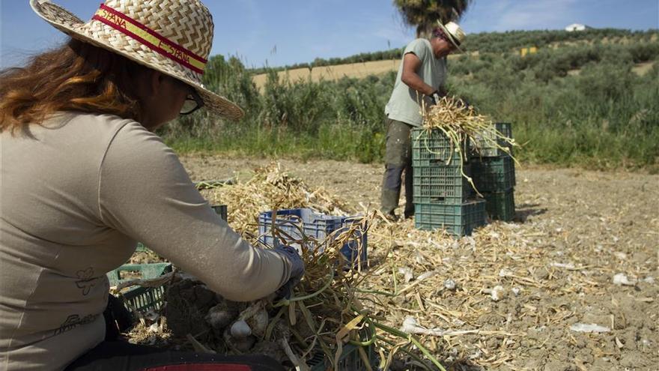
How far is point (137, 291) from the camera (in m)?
2.23
